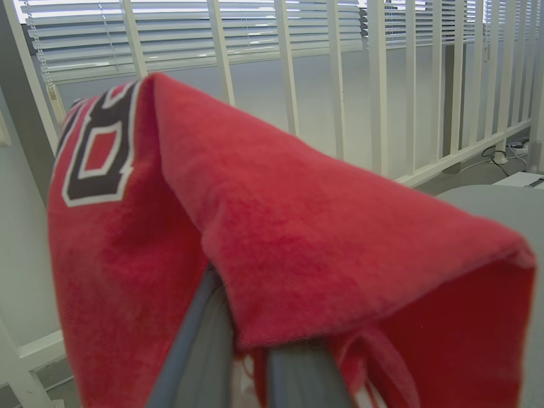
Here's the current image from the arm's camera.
### Depth estimate for the white railing located at column 288, row 70, please.
~84.0 cm.

### At what distance from the camera does point column 409, row 63 appear?
~125.7 cm.

### Please verify whether the lens is less than 200 cm from point column 361, row 90. (Y/N)
Y.

